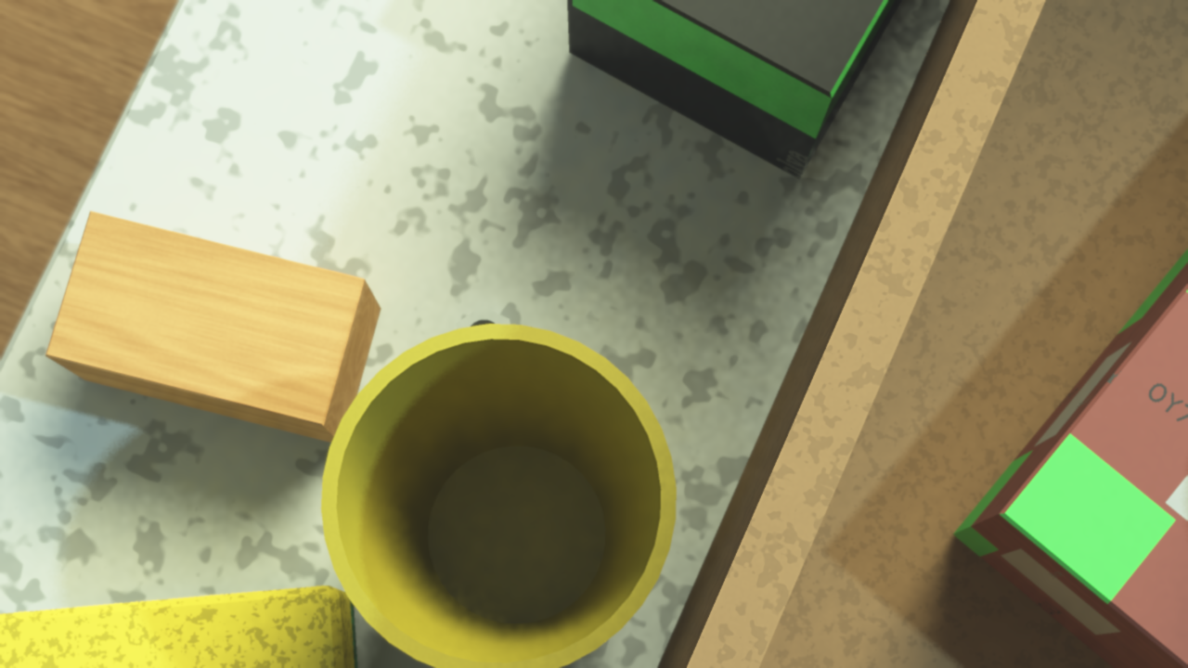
Input: How far is the cup located at 498,499 to the spot at pixel 536,418?
Output: 3.3 centimetres
Input: what is distance of the block located at 214,327 to the camera
Output: 43.6 centimetres
Input: What's the range from the camera to the cup located at 498,499?
Output: 46.0 centimetres
Input: Does the camera see the spot at pixel 265,657 at a greater distance than the spot at pixel 73,173? Answer yes or no.
Output: no
Input: Between the spot at pixel 423,633 and the spot at pixel 929,416, what's closest to the camera?
Output: the spot at pixel 423,633
Input: please estimate depth for the spot at pixel 109,379
Output: 45.2 centimetres
Input: The spot at pixel 739,470 — depth?
Output: 46.5 centimetres
Input: Quick one: depth of the spot at pixel 536,418?
Output: 43.5 centimetres
